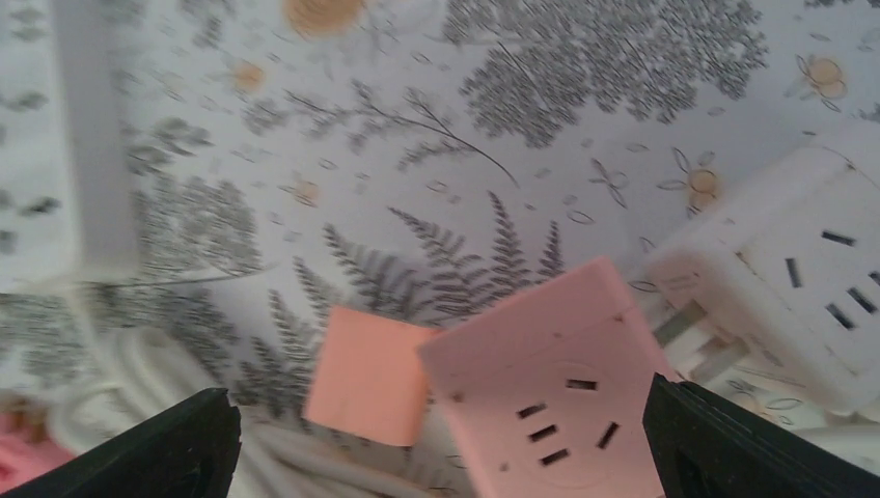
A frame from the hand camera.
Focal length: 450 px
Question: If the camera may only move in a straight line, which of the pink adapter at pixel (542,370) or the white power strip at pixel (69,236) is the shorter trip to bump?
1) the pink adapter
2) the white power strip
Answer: 1

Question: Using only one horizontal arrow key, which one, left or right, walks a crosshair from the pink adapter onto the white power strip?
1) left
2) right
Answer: 1

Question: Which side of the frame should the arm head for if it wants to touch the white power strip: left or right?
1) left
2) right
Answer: 1

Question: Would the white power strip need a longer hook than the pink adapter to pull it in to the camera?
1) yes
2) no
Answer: 1

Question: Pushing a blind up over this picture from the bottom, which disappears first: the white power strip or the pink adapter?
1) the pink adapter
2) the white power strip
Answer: 1

